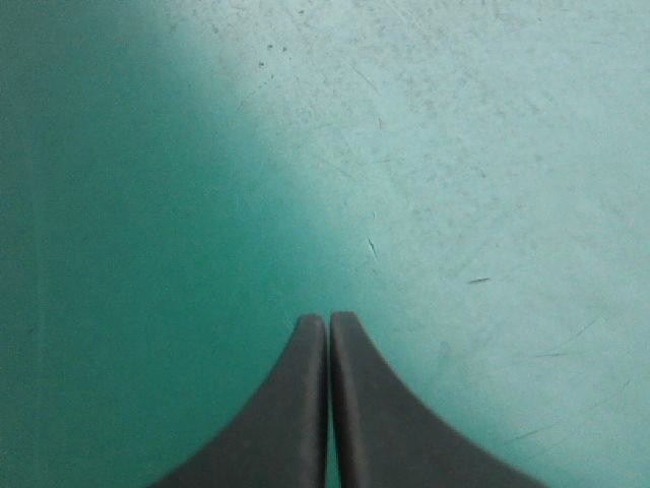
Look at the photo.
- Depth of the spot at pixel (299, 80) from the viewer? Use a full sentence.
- From where the picture was taken, the spot at pixel (299, 80) is about 29.1 cm away.
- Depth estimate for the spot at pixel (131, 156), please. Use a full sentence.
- Looking through the camera, the spot at pixel (131, 156) is about 30.5 cm away.
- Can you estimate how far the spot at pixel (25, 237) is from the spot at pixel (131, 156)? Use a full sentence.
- From the spot at pixel (131, 156) to the spot at pixel (25, 237) it is 8.0 cm.
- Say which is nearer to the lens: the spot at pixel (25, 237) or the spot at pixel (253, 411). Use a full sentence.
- In the depth comparison of the spot at pixel (25, 237) and the spot at pixel (253, 411), the closer one is the spot at pixel (253, 411).
